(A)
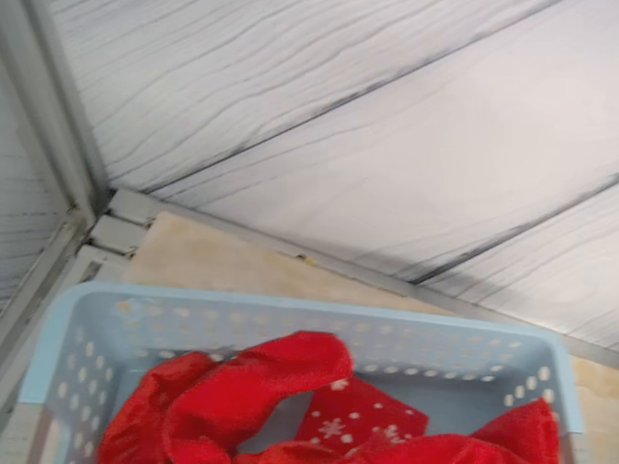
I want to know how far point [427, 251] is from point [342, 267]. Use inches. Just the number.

2.9

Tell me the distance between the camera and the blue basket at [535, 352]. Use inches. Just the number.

11.5

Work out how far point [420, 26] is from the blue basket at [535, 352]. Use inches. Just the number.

7.7

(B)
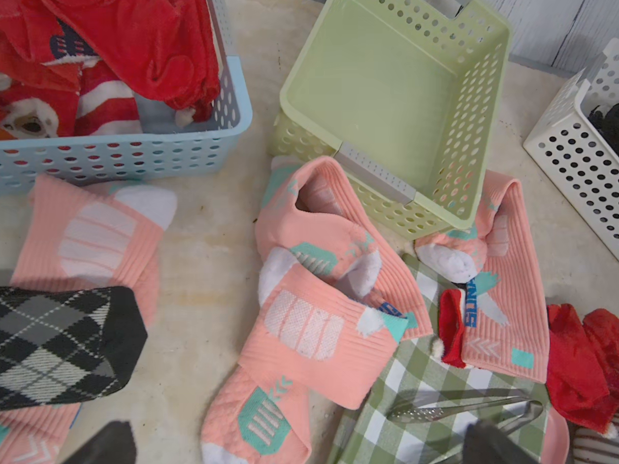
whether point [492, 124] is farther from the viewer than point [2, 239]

yes

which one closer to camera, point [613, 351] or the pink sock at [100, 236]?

pink sock at [100, 236]

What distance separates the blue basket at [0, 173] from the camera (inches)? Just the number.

9.0

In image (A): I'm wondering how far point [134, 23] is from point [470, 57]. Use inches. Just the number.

7.9

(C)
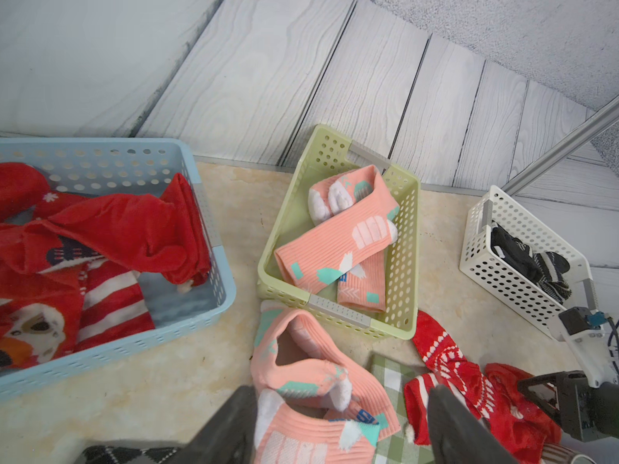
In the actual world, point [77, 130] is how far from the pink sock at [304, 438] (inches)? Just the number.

18.2

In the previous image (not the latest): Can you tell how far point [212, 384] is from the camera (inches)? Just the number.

11.0

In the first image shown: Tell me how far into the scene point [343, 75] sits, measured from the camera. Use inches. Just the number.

12.4

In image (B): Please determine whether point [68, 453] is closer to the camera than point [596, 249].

yes

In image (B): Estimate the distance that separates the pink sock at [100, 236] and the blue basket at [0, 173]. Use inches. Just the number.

3.2

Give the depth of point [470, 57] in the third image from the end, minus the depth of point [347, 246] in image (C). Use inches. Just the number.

-4.3

